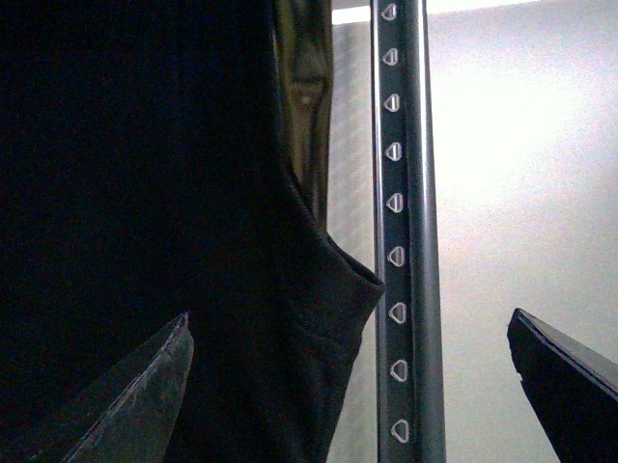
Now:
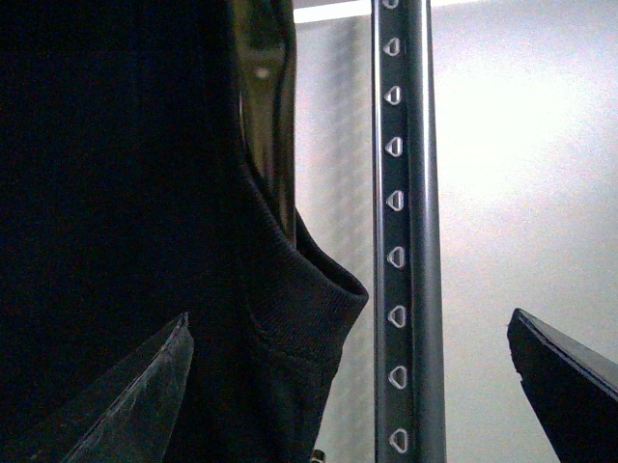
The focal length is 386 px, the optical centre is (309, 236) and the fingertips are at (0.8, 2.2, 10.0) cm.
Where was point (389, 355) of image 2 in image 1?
[390, 350]
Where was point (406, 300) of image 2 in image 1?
[406, 297]
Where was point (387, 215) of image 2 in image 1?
[387, 216]
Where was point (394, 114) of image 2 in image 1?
[393, 120]
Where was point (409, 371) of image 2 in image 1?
[410, 365]
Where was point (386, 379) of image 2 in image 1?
[388, 372]
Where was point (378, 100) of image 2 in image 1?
[377, 108]
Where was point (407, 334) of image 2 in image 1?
[407, 329]
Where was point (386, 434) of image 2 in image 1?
[388, 425]
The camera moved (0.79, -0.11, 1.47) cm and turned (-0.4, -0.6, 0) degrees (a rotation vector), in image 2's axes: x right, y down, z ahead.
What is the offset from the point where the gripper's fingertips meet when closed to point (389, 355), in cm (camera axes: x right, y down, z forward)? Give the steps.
Same point in image 1: (390, 350)
Lens distortion: small
Corrected for the turn = (390, 350) rotated by (0.4, 0.6, 0) degrees = (394, 347)
Parallax in y = 347 − 355 = -8 px, too small to triangulate
Depth by eye ≈ 23.0 cm
Right of the camera = (x − centre x) × depth / focal length = (389 − 309) × 23.0 / 386 = 4.8 cm
Down from the camera = (y − centre y) × depth / focal length = (355 − 236) × 23.0 / 386 = 7.1 cm
Offset = (right, down, depth) − fingertips = (4.8, 7.1, 23.0) − (0.8, 2.2, 10.0) = (4.0, 4.9, 13.0) cm
Would closing now pinch that exact spot? no
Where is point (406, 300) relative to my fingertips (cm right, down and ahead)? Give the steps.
Same point in image 1: (406, 297)
Lens distortion: small
Corrected for the turn = (406, 297) rotated by (0.4, 0.6, 0) degrees = (410, 294)
Parallax in y = 294 − 300 = -6 px, too small to triangulate
Depth by eye ≈ 25.8 cm
Right of the camera = (x − centre x) × depth / focal length = (406 − 309) × 25.8 / 386 = 6.5 cm
Down from the camera = (y − centre y) × depth / focal length = (300 − 236) × 25.8 / 386 = 4.3 cm
Offset = (right, down, depth) − fingertips = (6.5, 4.3, 25.8) − (0.8, 2.2, 10.0) = (5.7, 2.1, 15.8) cm
Would closing now pinch that exact spot? no
